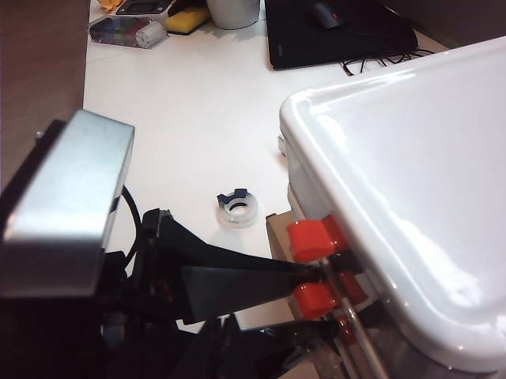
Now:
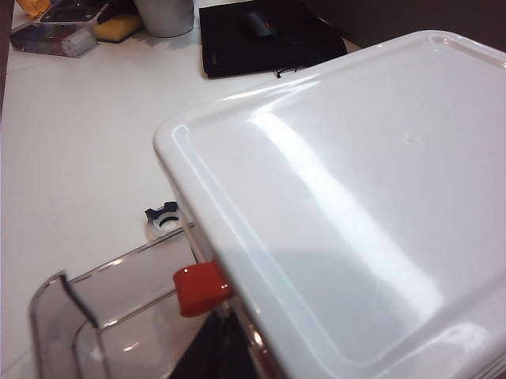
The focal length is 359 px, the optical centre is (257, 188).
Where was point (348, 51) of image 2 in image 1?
[420, 44]
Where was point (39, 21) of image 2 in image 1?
[114, 14]
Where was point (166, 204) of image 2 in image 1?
[236, 190]
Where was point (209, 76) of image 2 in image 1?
[274, 68]
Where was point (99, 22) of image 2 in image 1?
[169, 15]
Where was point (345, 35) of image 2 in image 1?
[417, 26]
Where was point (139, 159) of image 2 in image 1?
[209, 146]
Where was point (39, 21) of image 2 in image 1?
[114, 14]
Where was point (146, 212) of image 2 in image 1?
[218, 196]
